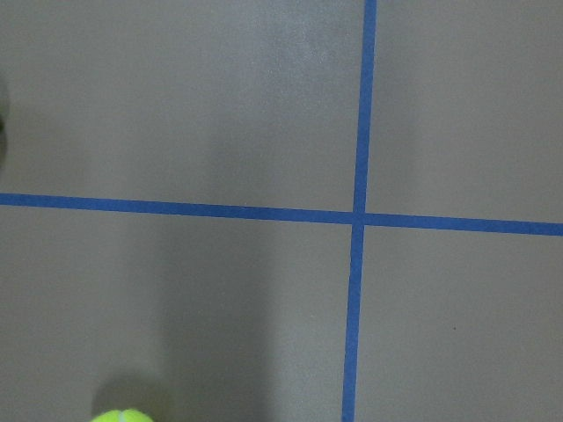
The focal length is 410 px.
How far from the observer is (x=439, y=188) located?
33.1 cm

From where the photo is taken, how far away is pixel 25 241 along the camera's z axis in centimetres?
34.5

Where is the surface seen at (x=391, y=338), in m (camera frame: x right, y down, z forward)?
(0.090, 0.105, 0.330)

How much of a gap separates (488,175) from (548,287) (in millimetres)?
102

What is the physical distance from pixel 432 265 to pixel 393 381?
9.9 centimetres

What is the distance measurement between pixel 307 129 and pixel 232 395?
22.8cm

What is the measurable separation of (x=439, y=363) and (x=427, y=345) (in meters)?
0.02

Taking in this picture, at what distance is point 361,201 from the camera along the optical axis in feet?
1.10

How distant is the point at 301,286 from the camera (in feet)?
1.10

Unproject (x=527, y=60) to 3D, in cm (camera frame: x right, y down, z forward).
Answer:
(20.1, -12.2, 33.1)

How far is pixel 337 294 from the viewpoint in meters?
0.33

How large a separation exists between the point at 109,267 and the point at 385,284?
0.23 m

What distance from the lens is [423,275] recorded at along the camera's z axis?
0.33 m

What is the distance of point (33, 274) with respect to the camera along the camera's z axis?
344mm

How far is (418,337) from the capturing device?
1.079 feet

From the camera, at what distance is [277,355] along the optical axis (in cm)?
33.4

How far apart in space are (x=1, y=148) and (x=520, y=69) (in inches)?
17.34

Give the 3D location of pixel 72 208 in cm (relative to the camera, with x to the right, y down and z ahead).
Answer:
(-17.7, -0.1, 34.4)
